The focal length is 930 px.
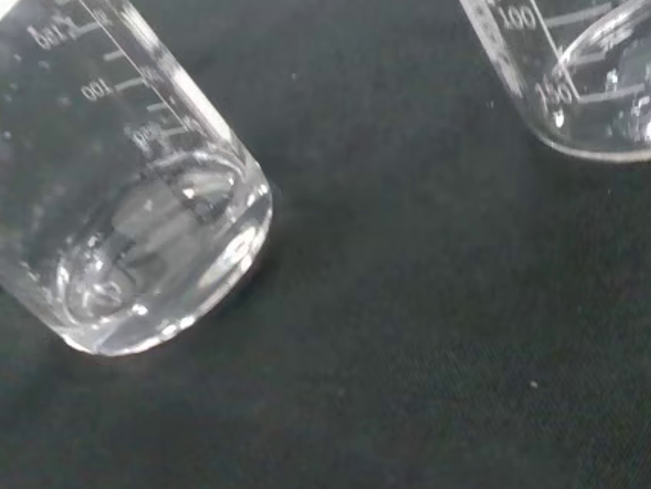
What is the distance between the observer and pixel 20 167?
0.21 metres

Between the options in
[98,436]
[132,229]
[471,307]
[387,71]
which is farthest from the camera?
[387,71]

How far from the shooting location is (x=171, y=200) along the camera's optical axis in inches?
9.08

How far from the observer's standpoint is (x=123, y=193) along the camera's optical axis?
0.760 ft

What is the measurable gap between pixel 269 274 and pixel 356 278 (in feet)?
0.09

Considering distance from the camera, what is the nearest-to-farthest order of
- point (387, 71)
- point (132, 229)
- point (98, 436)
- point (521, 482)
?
point (521, 482) → point (98, 436) → point (132, 229) → point (387, 71)

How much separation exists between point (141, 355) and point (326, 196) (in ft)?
0.19

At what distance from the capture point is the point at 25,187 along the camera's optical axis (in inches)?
8.52

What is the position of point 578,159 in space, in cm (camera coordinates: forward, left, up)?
(18.9, -5.2, 1.7)

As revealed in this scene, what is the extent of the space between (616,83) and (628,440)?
68 millimetres

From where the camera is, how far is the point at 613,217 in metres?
0.17

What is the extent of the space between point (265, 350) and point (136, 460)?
0.111 ft

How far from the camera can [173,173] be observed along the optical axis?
0.23 metres

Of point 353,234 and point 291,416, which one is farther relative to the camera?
point 353,234

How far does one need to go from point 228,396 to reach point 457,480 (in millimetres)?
61

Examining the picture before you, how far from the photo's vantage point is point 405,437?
16.3 centimetres

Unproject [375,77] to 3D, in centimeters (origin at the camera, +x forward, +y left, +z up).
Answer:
(25.9, -1.4, 4.7)

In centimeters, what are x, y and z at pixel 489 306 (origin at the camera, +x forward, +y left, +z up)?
(17.3, -3.1, -1.2)

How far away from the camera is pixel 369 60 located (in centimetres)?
26.7

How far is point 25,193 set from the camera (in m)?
0.22

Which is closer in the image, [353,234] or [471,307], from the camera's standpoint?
[471,307]

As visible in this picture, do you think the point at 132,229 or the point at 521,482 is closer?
the point at 521,482

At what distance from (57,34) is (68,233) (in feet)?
0.17
